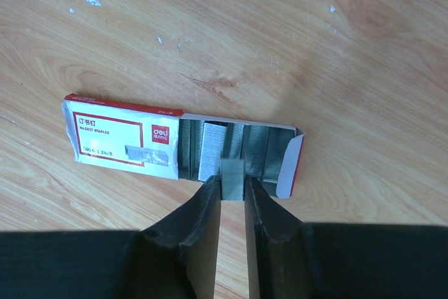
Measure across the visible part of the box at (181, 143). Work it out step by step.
True size ≈ 13.1 cm
Opposite edges: (66, 123), (297, 164)
Size in the image = sqrt((297 - 66)^2 + (164 - 123)^2) = 235 px
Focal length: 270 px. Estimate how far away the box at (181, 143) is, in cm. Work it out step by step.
Distance from the camera = focal length * true size / size in the image = 270 * 13.1 / 235 = 15.1 cm
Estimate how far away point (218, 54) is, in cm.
13.3
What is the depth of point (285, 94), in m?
0.136
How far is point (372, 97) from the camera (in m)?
0.128
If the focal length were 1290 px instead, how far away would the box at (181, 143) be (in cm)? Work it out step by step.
Distance from the camera = focal length * true size / size in the image = 1290 * 13.1 / 235 = 71.9 cm
